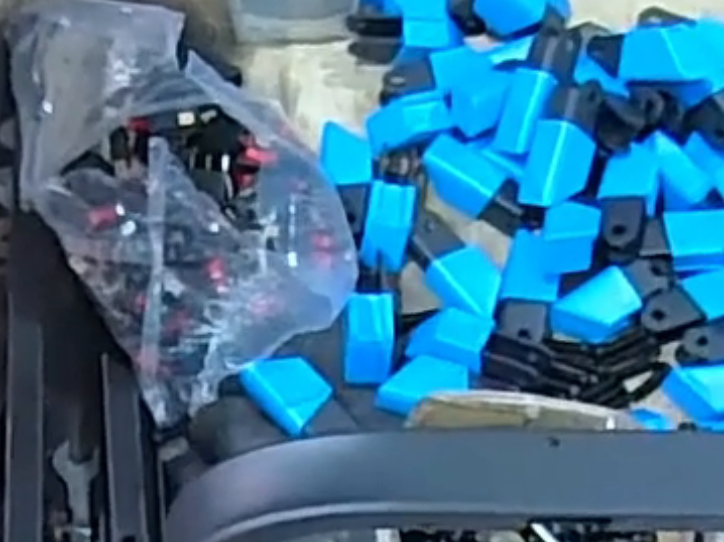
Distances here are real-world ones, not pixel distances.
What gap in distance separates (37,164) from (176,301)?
0.424 feet

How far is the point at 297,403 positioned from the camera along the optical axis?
0.67 metres

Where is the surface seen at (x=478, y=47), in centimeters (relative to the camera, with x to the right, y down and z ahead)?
(8.5, -16.3, 87.0)

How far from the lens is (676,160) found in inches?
31.24

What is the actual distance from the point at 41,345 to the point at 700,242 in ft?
1.36

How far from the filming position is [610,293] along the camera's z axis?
2.404 ft

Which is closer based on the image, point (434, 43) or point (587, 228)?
point (587, 228)

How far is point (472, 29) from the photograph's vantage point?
87.7 cm

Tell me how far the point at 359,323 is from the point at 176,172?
140 millimetres

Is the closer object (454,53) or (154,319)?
(154,319)

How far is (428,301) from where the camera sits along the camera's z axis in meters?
0.75

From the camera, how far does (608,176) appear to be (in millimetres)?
758

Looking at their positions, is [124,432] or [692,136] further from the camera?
[692,136]

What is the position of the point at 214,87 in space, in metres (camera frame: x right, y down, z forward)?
(-0.083, -0.102, 0.650)

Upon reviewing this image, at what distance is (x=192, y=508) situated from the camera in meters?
0.38

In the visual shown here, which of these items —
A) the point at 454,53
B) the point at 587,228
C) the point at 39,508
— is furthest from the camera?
the point at 454,53

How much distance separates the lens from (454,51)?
2.705ft

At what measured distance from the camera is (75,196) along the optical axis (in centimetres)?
68.3

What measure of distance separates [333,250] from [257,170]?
7.5cm

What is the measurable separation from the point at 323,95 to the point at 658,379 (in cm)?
30.0

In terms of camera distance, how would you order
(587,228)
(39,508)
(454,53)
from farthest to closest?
(454,53)
(587,228)
(39,508)

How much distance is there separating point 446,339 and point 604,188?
0.15 meters

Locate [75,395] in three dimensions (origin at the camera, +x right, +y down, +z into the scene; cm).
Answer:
(-16.9, 7.3, 66.4)
